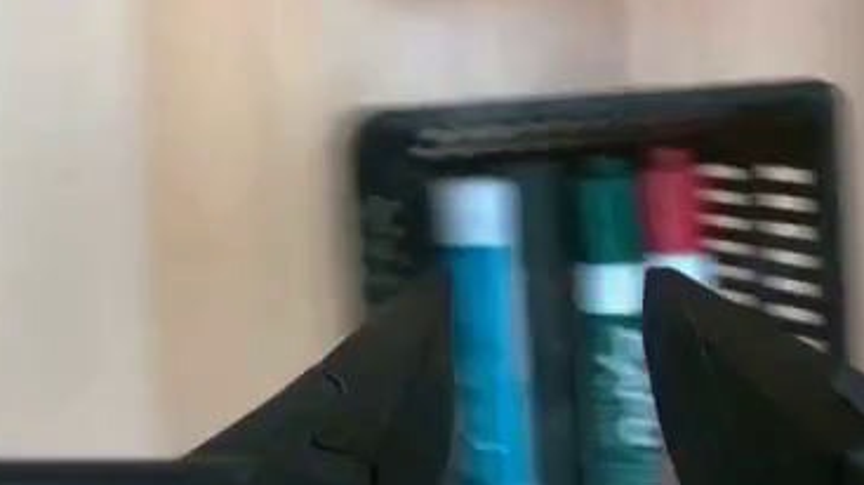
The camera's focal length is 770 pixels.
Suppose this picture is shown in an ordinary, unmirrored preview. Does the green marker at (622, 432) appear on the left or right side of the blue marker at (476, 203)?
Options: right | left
right
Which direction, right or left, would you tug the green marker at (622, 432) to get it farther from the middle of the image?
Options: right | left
right
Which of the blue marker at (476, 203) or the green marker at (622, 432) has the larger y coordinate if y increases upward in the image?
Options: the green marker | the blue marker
the blue marker
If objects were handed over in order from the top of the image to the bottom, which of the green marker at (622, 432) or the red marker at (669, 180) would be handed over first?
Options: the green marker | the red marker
the red marker
